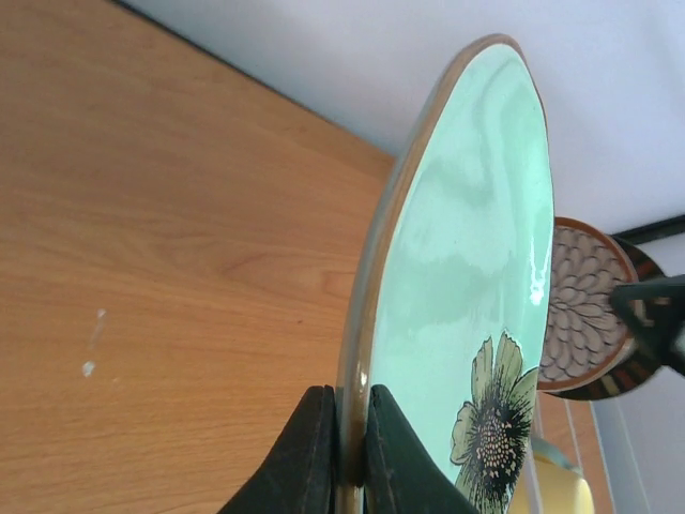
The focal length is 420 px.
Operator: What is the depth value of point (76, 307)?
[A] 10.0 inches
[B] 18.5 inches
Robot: A
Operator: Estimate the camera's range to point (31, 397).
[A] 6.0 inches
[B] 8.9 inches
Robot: B
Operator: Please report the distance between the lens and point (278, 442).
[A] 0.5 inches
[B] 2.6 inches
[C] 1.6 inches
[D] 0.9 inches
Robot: B
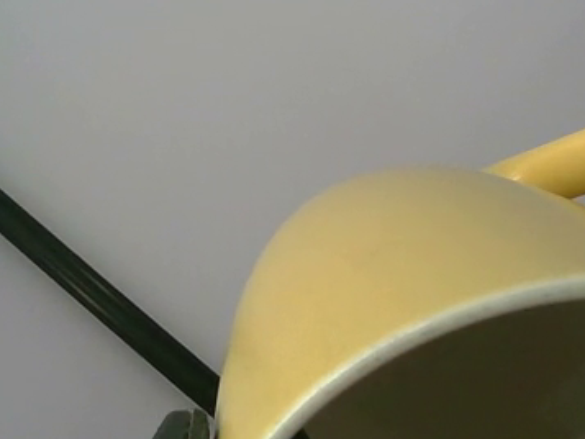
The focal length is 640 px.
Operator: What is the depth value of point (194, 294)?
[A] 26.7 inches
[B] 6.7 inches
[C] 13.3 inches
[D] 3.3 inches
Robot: A
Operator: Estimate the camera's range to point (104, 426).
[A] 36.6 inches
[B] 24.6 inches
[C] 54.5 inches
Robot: B
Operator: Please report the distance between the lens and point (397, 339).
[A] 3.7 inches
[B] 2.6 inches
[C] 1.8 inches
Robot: B
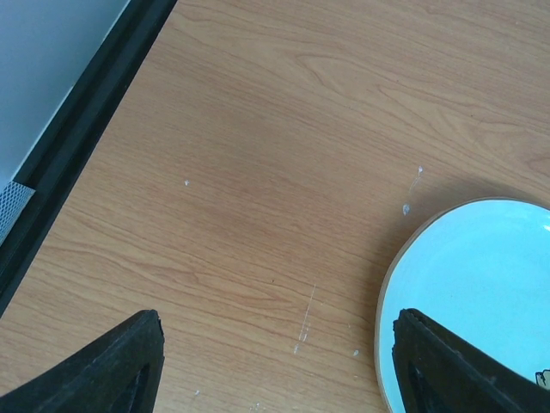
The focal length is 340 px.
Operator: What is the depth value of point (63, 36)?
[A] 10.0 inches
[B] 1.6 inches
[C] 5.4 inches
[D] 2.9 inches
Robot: A
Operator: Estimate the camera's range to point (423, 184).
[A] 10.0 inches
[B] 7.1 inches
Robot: A
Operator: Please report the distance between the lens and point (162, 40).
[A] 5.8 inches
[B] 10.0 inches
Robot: B
